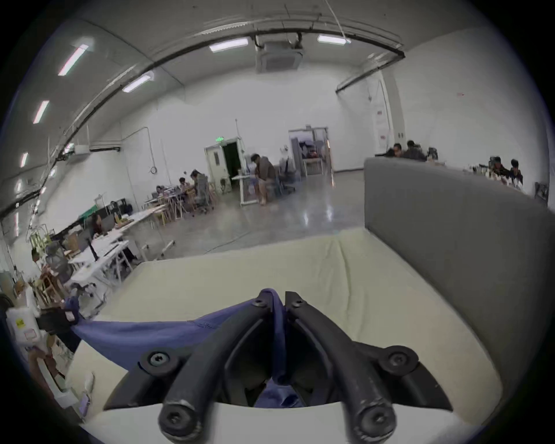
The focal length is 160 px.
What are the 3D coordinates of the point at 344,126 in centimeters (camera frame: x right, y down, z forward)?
(287.9, -412.9, 592.6)

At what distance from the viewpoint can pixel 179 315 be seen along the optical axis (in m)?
0.62

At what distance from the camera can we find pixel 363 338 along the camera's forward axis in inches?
16.14

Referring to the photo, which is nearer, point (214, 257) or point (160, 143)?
point (214, 257)

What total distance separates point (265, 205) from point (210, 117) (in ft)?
15.49

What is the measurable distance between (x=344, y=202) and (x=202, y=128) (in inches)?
236.61

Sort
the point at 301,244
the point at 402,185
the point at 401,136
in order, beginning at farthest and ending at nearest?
the point at 401,136, the point at 301,244, the point at 402,185

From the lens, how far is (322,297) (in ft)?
2.07

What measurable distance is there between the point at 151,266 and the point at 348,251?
1.47 m

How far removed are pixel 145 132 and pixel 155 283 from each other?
796.9cm

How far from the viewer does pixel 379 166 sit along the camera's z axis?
2.509ft

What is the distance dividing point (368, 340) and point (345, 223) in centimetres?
205.6

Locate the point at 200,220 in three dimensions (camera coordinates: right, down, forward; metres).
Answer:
(-1.847, -0.029, 3.671)

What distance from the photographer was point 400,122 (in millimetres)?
4691

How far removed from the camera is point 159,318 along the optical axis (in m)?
0.59

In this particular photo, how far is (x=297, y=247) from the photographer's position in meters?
1.05

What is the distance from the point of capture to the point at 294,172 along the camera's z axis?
18.342 feet

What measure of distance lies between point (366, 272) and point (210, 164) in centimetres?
683.5

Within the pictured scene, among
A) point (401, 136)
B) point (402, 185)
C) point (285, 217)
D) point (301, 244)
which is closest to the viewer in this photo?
point (402, 185)

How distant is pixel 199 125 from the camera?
541.9 cm

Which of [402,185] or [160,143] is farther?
[160,143]

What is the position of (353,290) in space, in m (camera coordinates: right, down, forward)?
(0.328, 0.295, 0.622)

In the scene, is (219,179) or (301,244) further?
(219,179)
